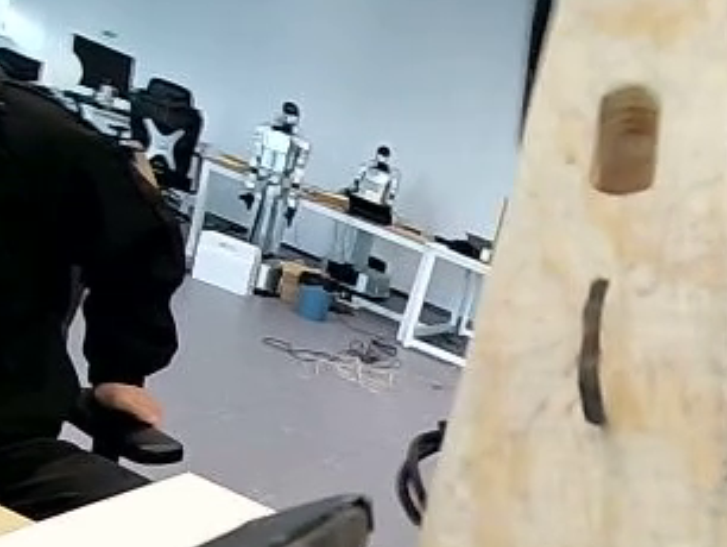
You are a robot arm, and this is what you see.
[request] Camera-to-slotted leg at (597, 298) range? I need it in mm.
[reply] 97 mm
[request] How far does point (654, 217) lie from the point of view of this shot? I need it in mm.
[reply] 103 mm
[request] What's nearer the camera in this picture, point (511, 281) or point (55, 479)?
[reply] point (511, 281)
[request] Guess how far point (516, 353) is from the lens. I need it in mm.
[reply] 96 mm
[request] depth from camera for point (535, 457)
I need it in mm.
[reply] 84 mm
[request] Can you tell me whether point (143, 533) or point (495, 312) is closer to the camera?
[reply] point (495, 312)
